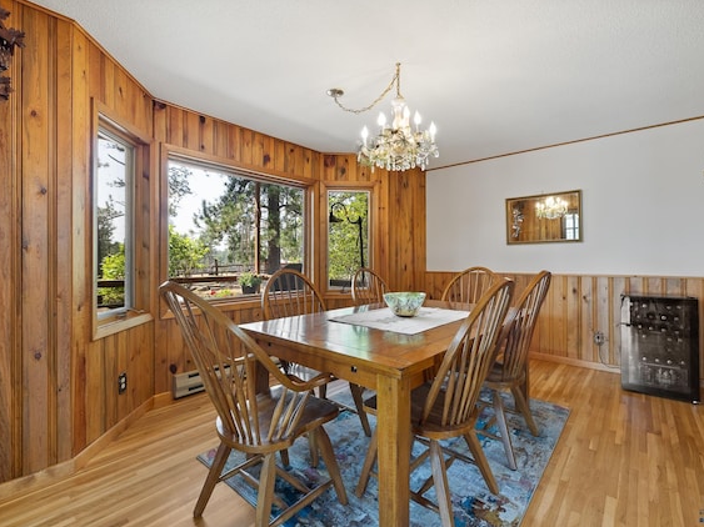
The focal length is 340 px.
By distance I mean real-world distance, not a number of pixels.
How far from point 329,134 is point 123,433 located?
2869 millimetres

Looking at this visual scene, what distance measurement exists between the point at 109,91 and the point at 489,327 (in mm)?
2466

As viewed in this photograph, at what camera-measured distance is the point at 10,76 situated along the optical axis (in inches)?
62.5

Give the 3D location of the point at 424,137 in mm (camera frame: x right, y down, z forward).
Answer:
(439, -763, 2092)

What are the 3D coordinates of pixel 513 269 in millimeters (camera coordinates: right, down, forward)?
(1825, 64, 3909)

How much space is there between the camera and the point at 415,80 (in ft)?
7.51

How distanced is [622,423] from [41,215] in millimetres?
3594

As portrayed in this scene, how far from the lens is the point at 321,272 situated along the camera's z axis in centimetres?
380

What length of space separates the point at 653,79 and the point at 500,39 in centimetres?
126

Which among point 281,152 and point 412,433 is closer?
point 412,433

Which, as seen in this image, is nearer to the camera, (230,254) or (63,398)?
(63,398)

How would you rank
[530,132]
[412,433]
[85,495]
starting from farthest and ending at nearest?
[530,132] > [85,495] > [412,433]

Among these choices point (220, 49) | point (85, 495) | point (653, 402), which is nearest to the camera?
point (85, 495)

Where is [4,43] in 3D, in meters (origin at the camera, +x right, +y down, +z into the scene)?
(-1.51, -0.96, 1.48)

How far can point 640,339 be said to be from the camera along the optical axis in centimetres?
281

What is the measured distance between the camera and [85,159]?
1.86 meters

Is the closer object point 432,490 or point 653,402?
point 432,490

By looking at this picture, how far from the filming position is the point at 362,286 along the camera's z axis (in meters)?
3.96

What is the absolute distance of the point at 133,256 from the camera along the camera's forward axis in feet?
8.18

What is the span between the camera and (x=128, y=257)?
8.13ft

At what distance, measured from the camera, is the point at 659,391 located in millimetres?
2717

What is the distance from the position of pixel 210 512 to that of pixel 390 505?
0.83 meters

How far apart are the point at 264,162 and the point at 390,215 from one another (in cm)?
157
